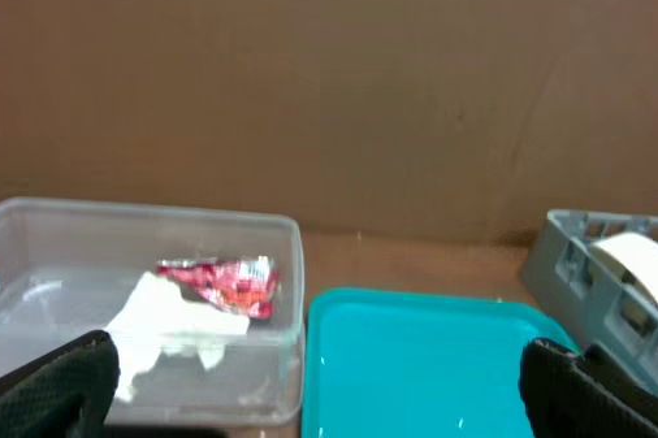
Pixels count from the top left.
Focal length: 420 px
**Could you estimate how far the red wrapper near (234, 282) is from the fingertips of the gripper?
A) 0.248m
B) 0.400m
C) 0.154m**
B)

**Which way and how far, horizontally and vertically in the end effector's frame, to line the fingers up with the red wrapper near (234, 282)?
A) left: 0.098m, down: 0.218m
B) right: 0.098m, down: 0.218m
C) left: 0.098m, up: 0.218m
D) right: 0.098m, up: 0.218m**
A)

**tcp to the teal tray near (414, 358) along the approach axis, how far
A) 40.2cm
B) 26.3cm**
B)

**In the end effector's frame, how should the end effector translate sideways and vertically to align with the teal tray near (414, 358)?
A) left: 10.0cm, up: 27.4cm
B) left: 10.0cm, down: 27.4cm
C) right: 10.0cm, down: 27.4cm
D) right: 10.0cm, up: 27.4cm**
C)

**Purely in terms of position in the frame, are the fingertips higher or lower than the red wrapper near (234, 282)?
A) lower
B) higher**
A)

